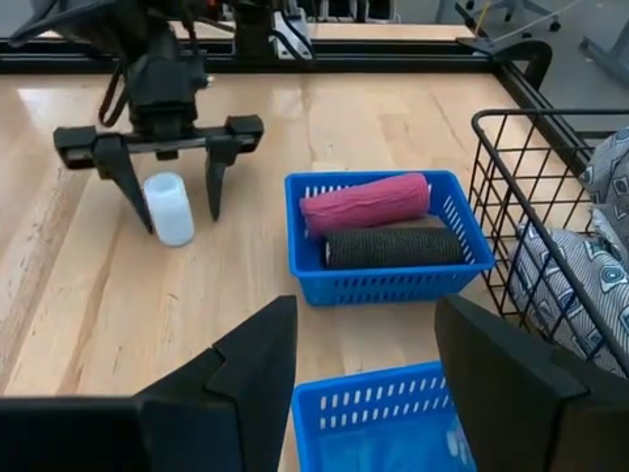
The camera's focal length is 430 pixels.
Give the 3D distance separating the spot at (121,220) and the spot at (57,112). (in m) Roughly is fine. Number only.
0.23
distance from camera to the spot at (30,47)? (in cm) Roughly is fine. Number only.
61
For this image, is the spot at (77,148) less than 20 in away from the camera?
yes
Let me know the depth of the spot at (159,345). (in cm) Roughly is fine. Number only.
32
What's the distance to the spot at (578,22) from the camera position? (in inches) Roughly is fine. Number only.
121
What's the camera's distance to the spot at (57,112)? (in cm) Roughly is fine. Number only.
53
